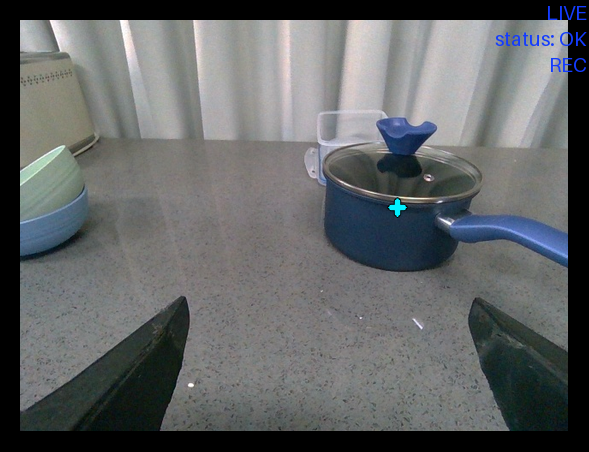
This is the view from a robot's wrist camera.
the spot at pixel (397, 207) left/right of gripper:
right
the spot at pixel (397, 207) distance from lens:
0.32 metres
